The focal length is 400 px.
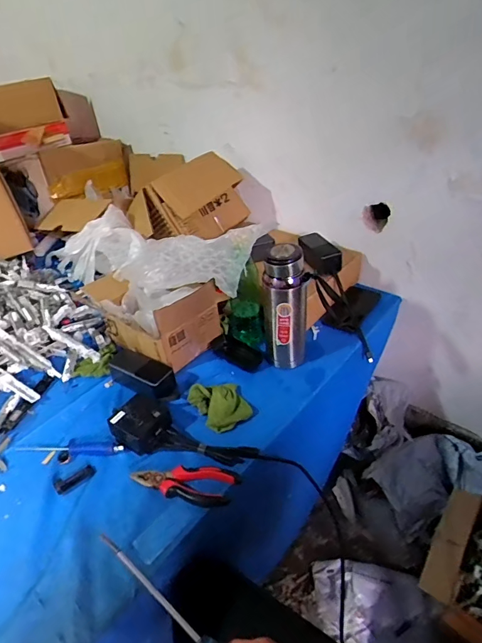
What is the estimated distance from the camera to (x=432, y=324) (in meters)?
0.913

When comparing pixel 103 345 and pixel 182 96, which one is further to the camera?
pixel 182 96

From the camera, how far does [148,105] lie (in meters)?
1.198

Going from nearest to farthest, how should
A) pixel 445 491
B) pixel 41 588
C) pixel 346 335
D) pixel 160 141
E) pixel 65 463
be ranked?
pixel 41 588, pixel 65 463, pixel 346 335, pixel 445 491, pixel 160 141

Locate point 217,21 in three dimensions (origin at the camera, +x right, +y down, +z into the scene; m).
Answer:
(-0.054, -0.692, 0.928)

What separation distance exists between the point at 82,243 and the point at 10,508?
0.581 m

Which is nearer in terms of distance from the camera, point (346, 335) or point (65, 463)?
point (65, 463)

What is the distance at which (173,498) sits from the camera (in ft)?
1.893

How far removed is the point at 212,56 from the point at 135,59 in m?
0.309

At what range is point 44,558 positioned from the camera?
0.527m

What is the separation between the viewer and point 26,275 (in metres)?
0.948

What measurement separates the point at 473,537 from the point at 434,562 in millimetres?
145

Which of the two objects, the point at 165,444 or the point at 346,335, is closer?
the point at 165,444

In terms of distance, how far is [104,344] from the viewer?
2.822 ft

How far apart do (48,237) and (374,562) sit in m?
1.333

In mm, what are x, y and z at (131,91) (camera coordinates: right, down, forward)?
(-331, -696, 1220)

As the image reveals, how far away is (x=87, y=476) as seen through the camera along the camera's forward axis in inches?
24.43

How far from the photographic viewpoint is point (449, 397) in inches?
40.48

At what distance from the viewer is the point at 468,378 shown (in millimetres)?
975

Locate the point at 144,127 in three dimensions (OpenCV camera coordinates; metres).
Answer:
(-0.302, -0.604, 1.256)

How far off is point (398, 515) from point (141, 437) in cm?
74.4

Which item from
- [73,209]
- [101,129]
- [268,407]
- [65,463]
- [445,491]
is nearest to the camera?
[65,463]

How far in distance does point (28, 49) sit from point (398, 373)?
1811mm
